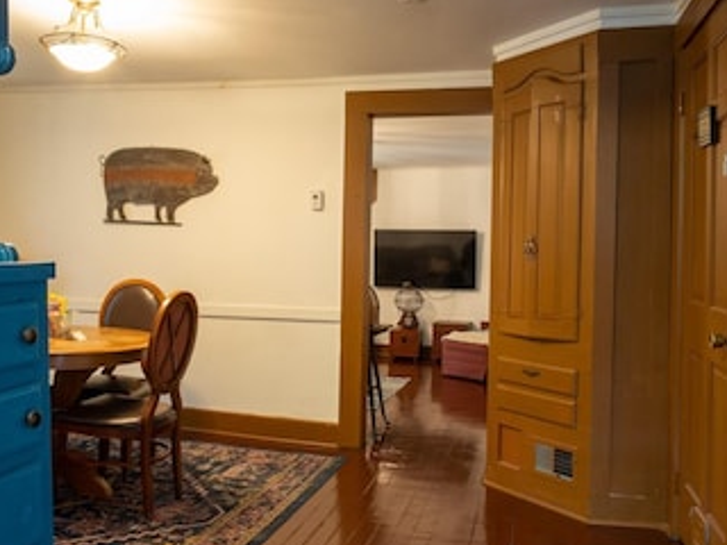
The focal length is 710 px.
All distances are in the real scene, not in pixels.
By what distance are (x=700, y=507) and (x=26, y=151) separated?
4.69 m

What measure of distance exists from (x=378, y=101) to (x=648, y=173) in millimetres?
1809

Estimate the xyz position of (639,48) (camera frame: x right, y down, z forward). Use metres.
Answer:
(1.21, -0.98, 3.17)

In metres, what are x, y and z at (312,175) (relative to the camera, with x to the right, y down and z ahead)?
(-0.34, -0.62, 4.54)

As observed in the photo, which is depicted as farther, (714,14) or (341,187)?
(341,187)

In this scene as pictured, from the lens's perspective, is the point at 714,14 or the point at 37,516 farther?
the point at 714,14

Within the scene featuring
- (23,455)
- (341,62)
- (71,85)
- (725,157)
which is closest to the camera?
(23,455)

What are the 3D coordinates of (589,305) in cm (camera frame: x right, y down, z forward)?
(102, 15, 323)

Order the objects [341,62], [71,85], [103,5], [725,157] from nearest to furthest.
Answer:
[725,157], [103,5], [341,62], [71,85]

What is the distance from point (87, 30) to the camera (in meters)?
3.35

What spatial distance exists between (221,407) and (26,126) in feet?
8.03

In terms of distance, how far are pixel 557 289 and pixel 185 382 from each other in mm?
2668

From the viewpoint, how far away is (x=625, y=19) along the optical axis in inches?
125

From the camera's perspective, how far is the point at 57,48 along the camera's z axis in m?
2.99

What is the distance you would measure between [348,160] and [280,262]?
31.5 inches

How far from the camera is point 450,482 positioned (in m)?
3.79

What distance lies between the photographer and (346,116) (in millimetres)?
4472

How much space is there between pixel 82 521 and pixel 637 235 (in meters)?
2.76

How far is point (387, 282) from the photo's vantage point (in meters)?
8.66

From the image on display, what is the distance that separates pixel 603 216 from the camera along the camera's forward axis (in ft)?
10.5

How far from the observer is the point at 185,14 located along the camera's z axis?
10.8 ft

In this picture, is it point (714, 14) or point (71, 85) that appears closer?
point (714, 14)

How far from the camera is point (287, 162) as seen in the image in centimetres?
458
